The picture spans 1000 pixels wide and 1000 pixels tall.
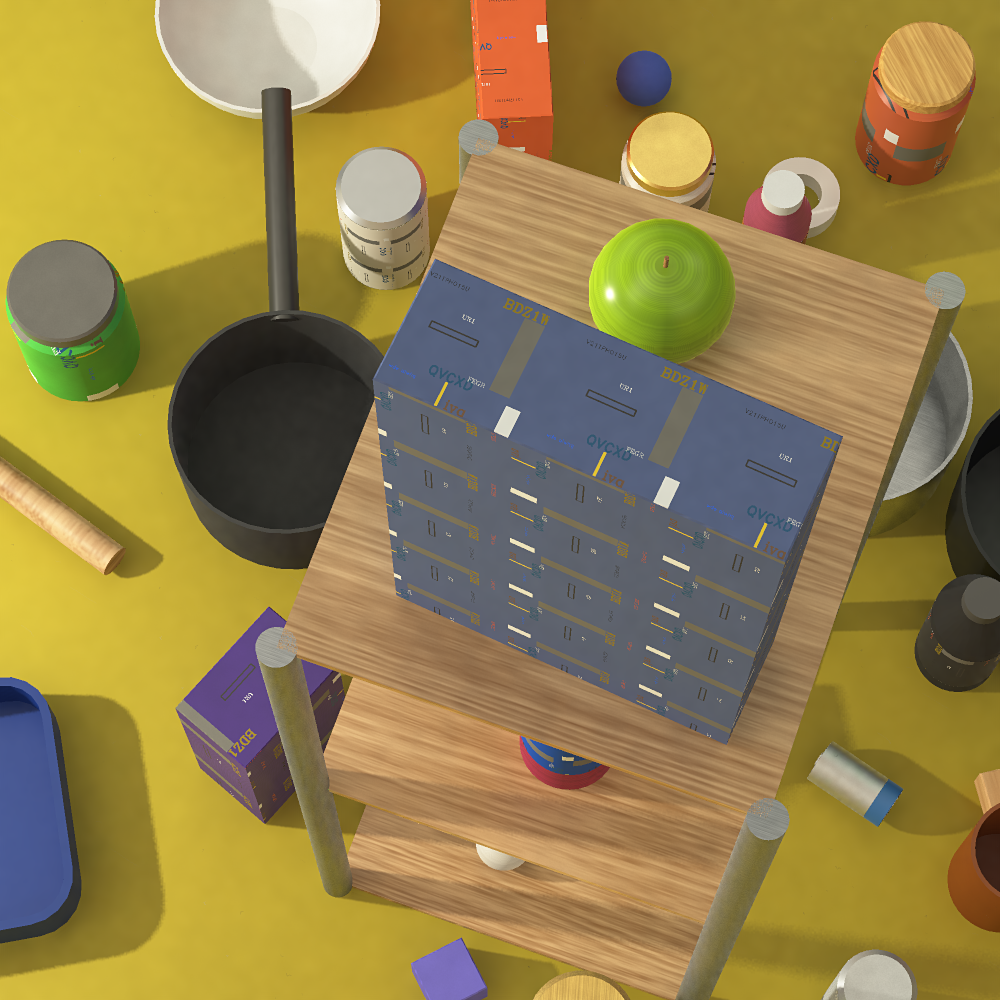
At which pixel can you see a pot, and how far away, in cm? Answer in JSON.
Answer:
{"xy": [272, 396], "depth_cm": 220.1}

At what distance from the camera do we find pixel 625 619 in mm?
1356

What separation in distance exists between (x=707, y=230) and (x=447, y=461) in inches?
14.09

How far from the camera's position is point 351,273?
223.1 cm

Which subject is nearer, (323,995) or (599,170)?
(323,995)

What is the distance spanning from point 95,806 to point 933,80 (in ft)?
2.632

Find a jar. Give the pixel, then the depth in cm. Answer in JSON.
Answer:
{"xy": [72, 320], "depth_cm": 209.5}

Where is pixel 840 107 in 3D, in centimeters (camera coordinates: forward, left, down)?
(228.2, -26.5, -30.5)

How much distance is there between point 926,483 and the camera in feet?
6.849

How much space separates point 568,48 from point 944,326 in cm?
78.7

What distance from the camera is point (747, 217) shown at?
214.4 centimetres

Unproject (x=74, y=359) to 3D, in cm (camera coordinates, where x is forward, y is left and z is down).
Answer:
(211.6, 30.7, -10.1)

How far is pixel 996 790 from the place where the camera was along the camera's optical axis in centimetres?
208.3

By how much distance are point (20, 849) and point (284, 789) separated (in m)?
0.195

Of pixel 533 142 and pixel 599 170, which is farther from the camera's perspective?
pixel 599 170

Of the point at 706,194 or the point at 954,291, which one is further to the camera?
the point at 706,194

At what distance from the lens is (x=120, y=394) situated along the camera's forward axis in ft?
7.236

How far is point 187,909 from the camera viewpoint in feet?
6.835

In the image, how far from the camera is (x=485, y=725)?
180.0 cm
